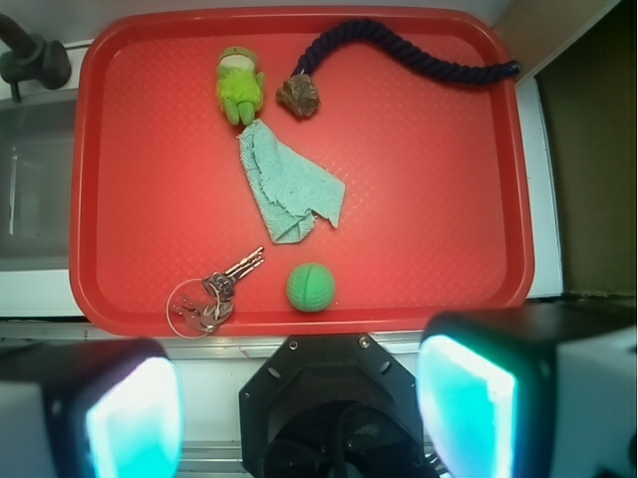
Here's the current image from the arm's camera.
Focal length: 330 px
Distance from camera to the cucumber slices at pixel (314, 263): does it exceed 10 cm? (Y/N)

no cucumber slices visible

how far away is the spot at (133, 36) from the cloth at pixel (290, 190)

21.9 cm

